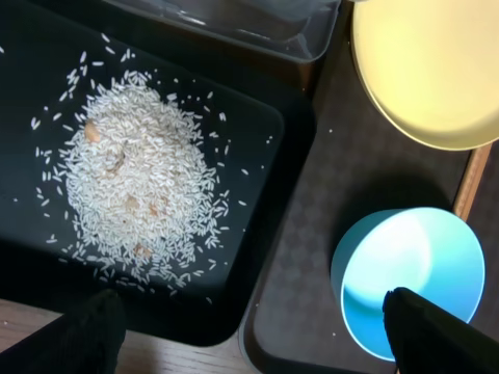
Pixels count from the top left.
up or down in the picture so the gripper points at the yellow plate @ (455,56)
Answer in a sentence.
In this camera frame, the fingers aim at the yellow plate once they move up.
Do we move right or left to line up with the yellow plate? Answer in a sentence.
Aligning the TCP with the yellow plate requires a shift to the right.
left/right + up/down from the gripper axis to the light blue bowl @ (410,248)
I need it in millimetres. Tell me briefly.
Move 139 mm to the right and 106 mm down.
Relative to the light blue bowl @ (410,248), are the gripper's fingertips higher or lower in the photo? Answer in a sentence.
The gripper's fingertips are lower in the photo.
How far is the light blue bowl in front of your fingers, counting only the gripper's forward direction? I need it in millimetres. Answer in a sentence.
Along the tool axis, the light blue bowl sits beyond the tool tip by 172 mm.
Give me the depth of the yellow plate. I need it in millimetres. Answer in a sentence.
The distance between the camera and the yellow plate comes out to 279 mm.
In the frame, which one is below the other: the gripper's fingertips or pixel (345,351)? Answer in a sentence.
Pixel (345,351) appears below the gripper's fingertips in the frame.
